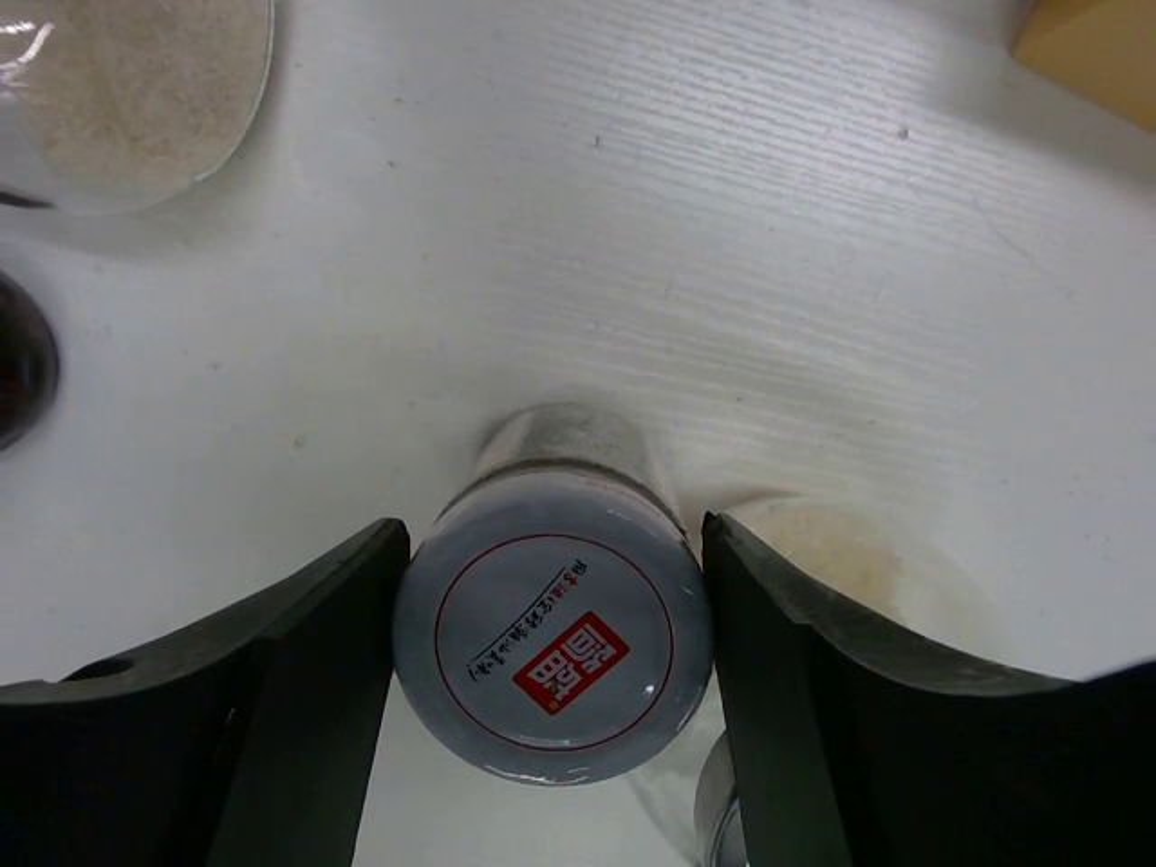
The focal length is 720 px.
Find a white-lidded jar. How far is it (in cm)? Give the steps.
Pixel: (551, 618)
Edge pixels: (396, 667), (686, 545)
Size in the image = sqrt((686 - 396)**2 + (667 - 545)**2) = 315 px
Physical size ~ 5.6 cm
Depth = focal length * physical size / size in the image = 720 * 5.6 / 315 = 12.8 cm
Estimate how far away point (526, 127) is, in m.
0.204
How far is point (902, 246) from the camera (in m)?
0.210
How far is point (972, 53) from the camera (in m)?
0.197
